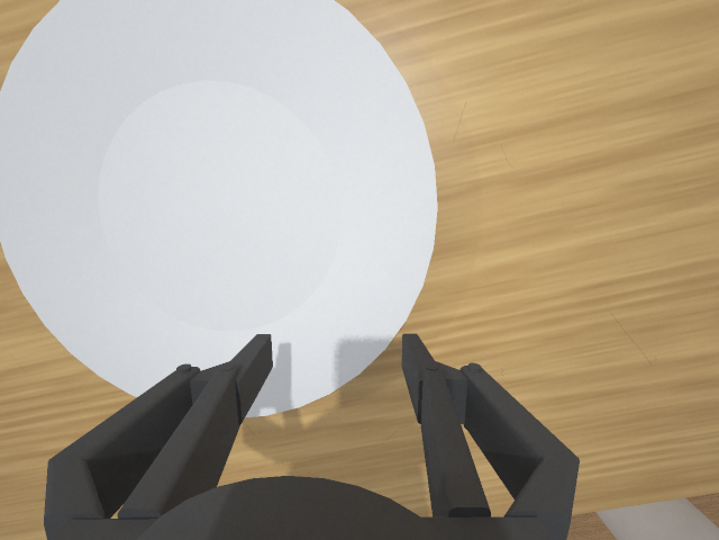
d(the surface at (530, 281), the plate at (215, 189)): 0.197 meters
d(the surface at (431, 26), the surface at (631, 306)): 0.200 meters
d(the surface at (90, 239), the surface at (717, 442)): 0.418 meters
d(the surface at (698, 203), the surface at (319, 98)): 0.222 meters
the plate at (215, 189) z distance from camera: 0.184 meters
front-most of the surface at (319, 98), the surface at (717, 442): the surface at (319, 98)
